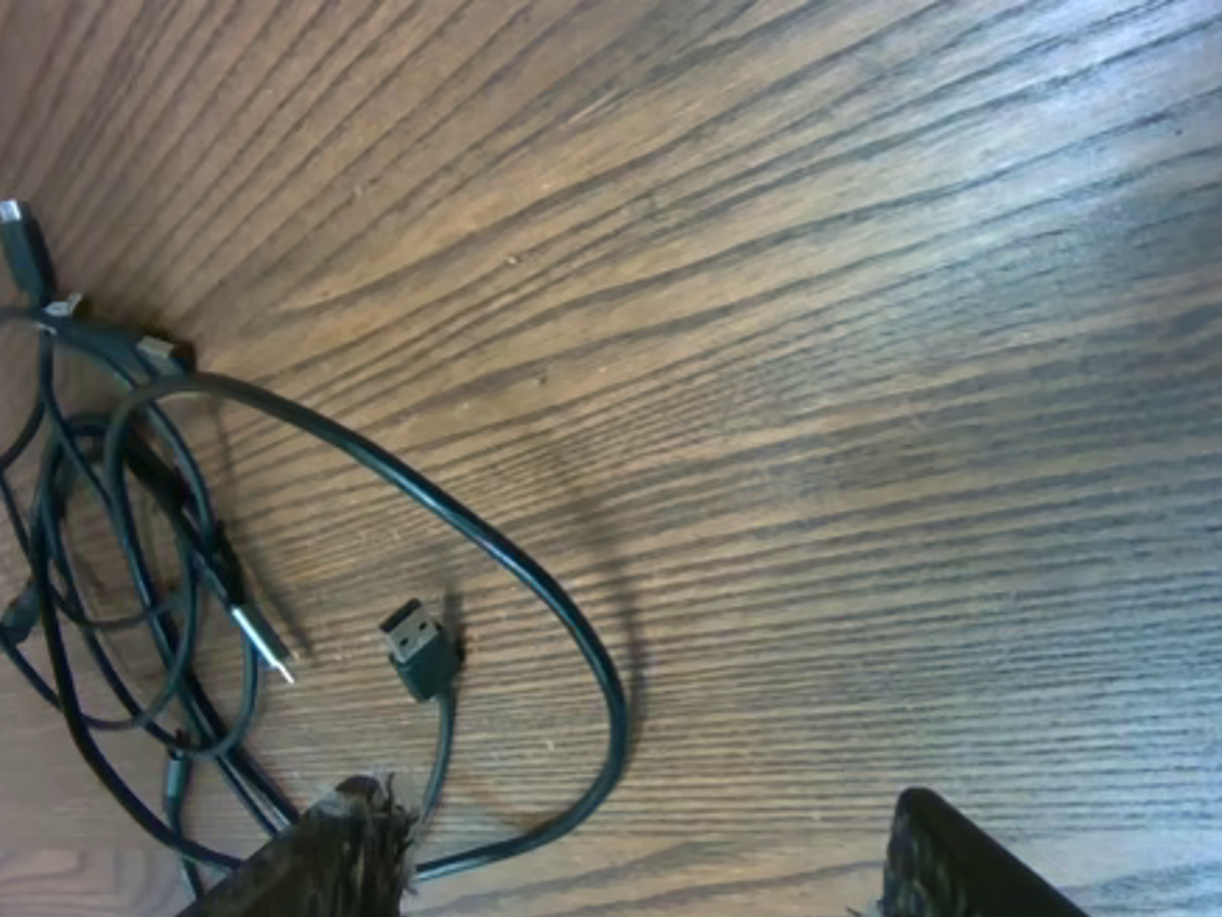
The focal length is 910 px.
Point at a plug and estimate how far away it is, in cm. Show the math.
Pixel: (420, 652)
Edges: (398, 614), (445, 690)
Size in pixels = √((445 - 398)² + (690 - 614)²) = 89 px
True size ≈ 2.4 cm
Distance = focal length × true size / size in pixels = 910 × 2.4 / 89 = 24.5 cm
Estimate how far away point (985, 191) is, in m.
0.147
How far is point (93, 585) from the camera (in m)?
0.340
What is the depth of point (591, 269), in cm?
18.9
